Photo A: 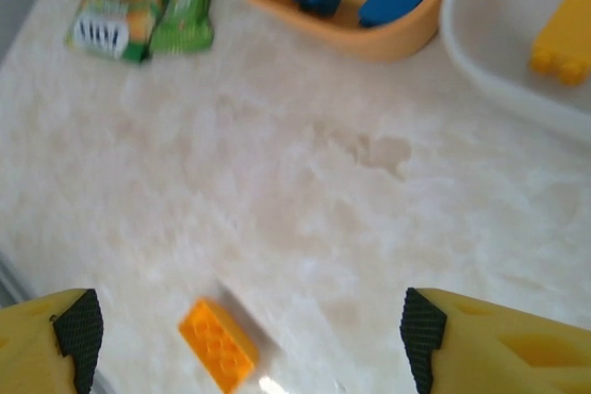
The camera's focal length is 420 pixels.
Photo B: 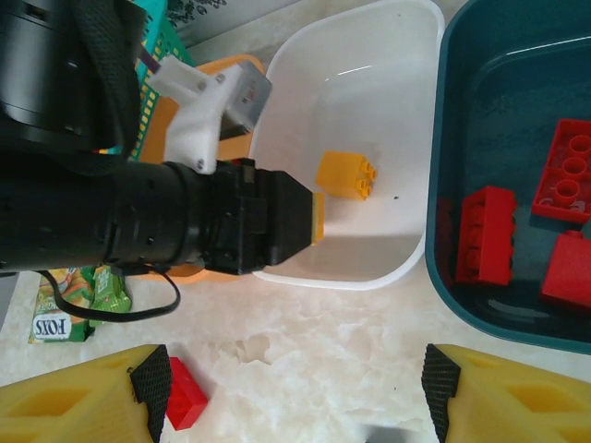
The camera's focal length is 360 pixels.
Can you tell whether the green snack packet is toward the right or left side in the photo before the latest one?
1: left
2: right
1
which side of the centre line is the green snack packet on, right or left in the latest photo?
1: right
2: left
2
